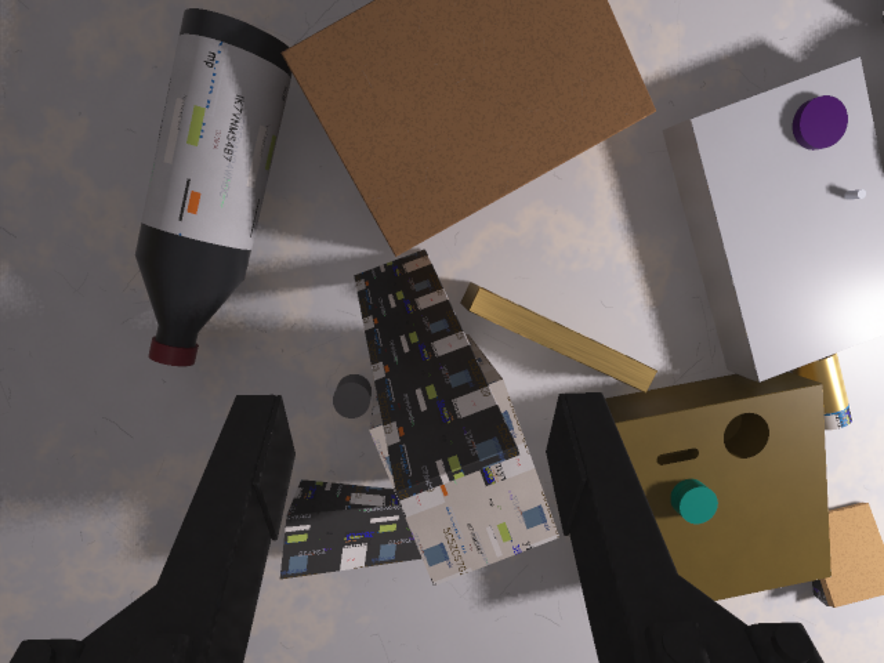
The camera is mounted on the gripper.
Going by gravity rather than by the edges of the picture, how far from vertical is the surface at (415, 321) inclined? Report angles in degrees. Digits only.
25
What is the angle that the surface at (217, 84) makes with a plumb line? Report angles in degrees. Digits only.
84
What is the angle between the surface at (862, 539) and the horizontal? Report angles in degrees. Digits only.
21
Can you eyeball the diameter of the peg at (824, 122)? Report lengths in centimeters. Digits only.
4
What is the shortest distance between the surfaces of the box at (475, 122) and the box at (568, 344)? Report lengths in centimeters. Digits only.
5
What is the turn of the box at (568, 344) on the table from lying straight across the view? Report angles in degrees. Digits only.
25
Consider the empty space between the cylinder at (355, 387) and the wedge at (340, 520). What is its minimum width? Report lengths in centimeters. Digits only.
6
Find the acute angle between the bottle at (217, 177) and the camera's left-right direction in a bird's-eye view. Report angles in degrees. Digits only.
74
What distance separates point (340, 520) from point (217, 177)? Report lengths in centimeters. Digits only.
25
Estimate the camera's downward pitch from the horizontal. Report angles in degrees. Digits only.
80
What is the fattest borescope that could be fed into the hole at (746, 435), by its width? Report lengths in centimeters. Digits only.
4
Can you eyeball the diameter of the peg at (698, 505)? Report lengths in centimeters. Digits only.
3
